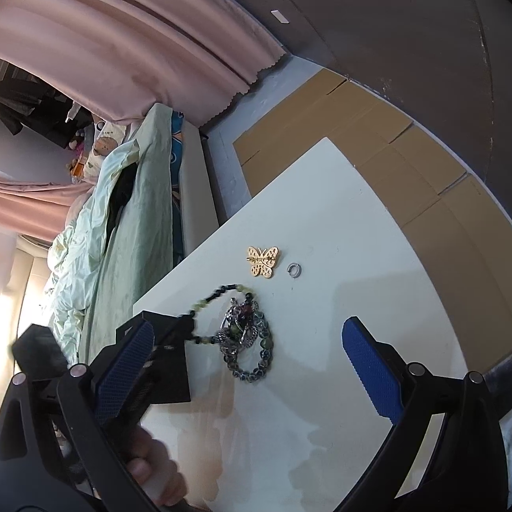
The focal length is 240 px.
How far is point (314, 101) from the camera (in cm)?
92.3
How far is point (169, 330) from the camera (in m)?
0.204
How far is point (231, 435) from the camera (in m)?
0.197
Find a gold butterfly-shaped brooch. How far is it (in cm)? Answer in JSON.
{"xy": [262, 260], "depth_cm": 24.0}
